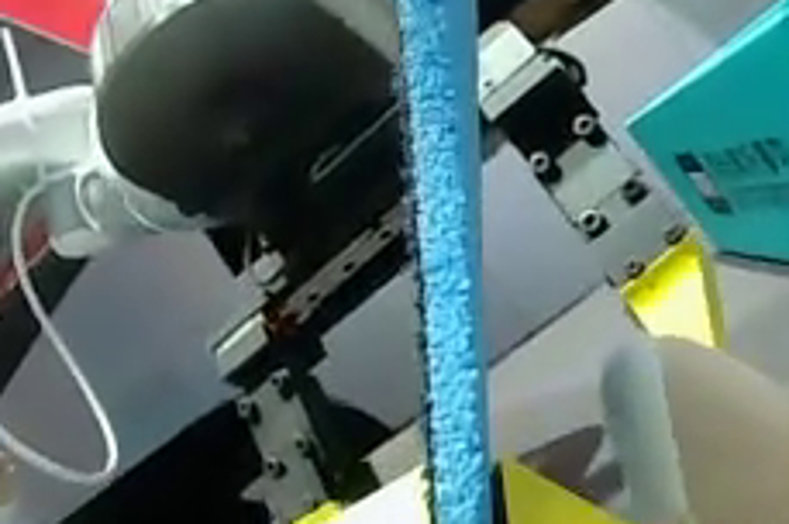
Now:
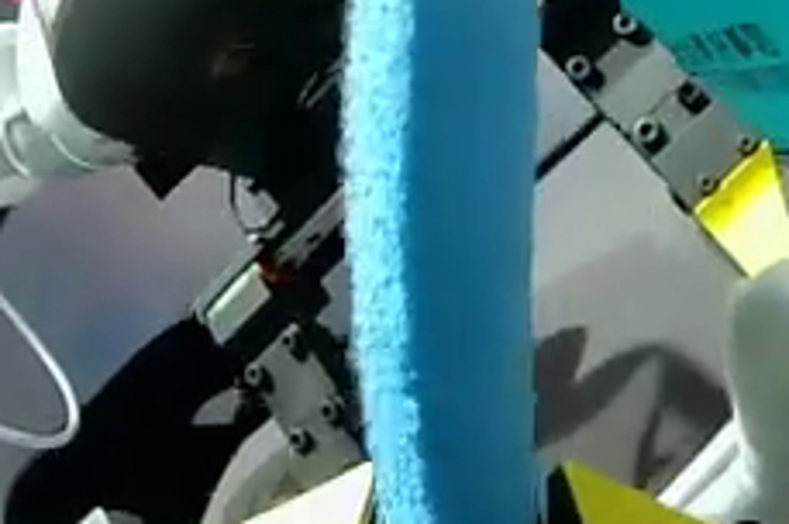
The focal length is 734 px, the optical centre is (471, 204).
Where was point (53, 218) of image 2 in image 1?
[125, 280]
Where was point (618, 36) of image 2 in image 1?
[577, 136]
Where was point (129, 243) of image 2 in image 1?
[194, 311]
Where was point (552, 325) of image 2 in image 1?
[580, 422]
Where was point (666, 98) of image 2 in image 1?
[613, 192]
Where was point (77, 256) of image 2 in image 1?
[146, 319]
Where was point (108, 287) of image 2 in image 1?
[173, 353]
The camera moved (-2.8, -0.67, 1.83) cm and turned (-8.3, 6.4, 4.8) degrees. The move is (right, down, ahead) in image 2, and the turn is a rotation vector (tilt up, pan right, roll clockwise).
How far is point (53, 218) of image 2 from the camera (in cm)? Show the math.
Same point in image 1: (125, 280)
Lens distortion: too large to triangulate
Estimated depth ≈ 246.1 cm
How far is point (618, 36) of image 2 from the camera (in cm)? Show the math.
Same point in image 1: (577, 136)
Lens distortion: small
With the camera's turn undone = (577, 136) rotated by (8.3, -6.4, -4.8) degrees = (485, 22)
Parallax in x = 485 - 618 = -133 px
Pixels from centre = 485 - 471 = 14 px
Depth = (focal length · move right - pixels from centre · move ahead) / parallax = (734 · (-2.8) - 14 · 1.83) / (-133) = (-2055.2 - 25.62) / (-133) = -2080.82 / (-133) = 15.6 cm
